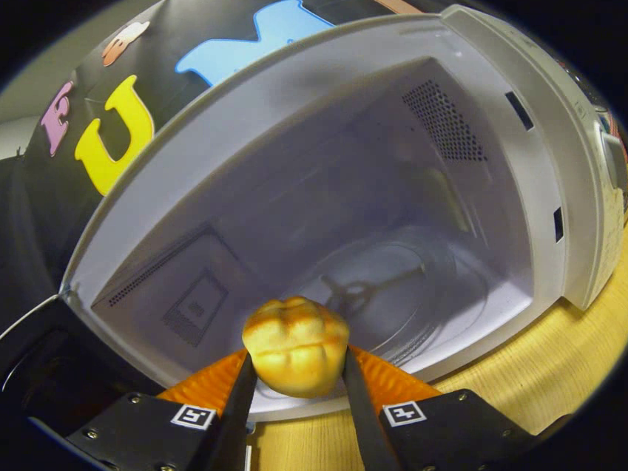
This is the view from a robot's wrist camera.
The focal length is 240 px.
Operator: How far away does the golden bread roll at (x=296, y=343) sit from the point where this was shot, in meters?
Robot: Estimated at 0.109 m.
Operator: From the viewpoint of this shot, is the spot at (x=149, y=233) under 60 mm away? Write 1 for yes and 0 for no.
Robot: 0
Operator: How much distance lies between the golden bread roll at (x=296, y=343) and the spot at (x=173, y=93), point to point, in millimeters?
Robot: My estimate is 538 mm.
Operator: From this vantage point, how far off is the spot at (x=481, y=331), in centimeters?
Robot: It's 10.5 cm away.
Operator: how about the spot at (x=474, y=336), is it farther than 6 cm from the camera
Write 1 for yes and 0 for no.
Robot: 1
